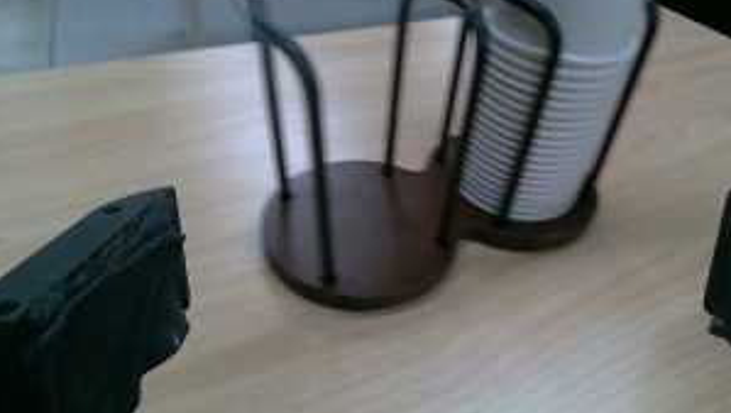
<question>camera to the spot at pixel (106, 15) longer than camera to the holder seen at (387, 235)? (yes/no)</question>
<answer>yes</answer>
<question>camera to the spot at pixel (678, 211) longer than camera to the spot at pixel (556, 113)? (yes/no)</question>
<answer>yes</answer>
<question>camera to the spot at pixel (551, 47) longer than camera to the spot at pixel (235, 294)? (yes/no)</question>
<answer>no</answer>
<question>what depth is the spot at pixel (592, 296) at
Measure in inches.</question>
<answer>10.6</answer>
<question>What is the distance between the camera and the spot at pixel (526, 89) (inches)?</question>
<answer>9.6</answer>
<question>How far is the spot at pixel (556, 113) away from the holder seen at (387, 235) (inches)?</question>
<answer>4.1</answer>
